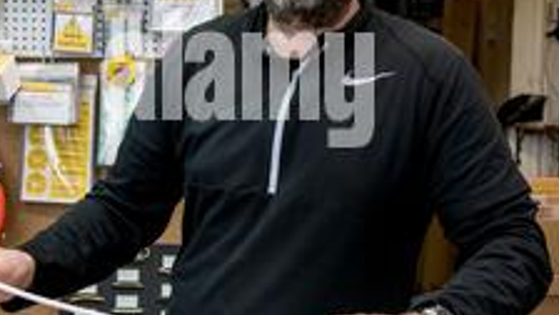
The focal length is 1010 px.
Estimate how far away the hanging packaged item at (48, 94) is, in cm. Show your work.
Opposite edges: (11, 102), (77, 102)
Real size ≈ 19.9 cm
Apparent size = 77 - 11 = 66 px
Depth = focal length · real size / apparent size = 1010 · 19.9 / 66 = 304.5 cm
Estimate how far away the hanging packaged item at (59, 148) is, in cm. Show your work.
Opposite edges: (82, 75), (76, 201)
Real size ≈ 38.3 cm
Apparent size = √((82 - 76)² + (201 - 75)²) = 126 px
Depth = focal length · real size / apparent size = 1010 · 38.3 / 126 = 307.0 cm
